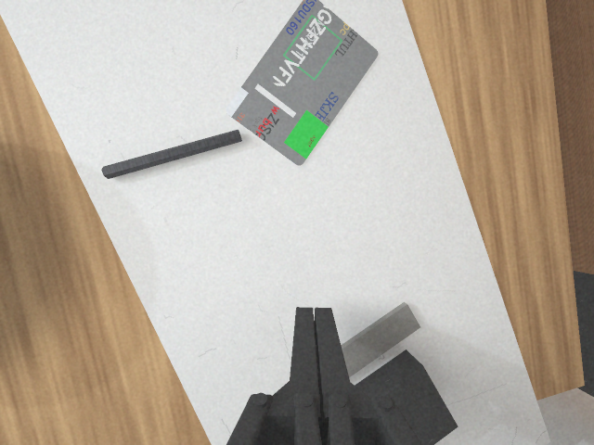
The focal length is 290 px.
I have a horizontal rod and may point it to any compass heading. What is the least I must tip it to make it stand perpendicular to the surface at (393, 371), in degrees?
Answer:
0
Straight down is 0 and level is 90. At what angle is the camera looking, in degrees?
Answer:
9
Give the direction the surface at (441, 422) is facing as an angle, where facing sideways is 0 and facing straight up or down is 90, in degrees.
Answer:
90
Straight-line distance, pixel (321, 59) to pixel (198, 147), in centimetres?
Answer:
8.9
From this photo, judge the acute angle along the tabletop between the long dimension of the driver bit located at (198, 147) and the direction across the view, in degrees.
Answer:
18
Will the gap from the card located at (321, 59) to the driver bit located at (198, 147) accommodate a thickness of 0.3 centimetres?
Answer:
Yep.
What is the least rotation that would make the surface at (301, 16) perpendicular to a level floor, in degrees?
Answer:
90
